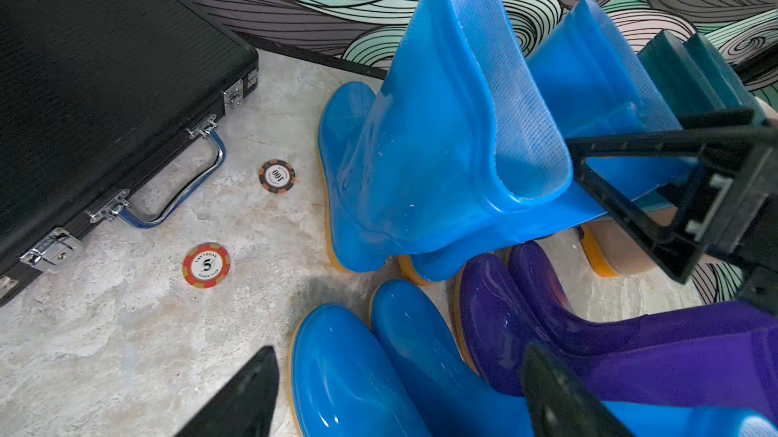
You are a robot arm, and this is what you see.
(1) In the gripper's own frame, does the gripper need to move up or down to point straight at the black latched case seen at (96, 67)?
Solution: Go up.
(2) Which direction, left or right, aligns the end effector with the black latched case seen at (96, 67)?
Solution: Should be left.
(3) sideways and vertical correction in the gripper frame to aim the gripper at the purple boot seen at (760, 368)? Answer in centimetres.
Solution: To line the gripper up with the purple boot seen at (760, 368) in its own frame, it should move 20.3 cm right and 8.4 cm down.
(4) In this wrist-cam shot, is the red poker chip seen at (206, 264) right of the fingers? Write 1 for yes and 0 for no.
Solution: 0
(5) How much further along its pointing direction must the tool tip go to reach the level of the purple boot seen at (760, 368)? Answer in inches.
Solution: About 2.0 in, forward only.
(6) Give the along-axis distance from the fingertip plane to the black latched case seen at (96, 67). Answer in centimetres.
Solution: About 23.3 cm along the axis.
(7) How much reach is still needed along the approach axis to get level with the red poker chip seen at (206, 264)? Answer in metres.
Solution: Something like 0.176 m.
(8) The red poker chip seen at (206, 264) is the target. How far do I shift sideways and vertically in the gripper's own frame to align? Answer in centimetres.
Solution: It's 19.1 cm left and 12.5 cm down in the gripper's frame.
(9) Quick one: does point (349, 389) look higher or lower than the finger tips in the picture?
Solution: In the picture, point (349, 389) appears lower than the finger tips.
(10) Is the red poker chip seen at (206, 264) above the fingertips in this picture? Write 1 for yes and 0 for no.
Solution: 1.
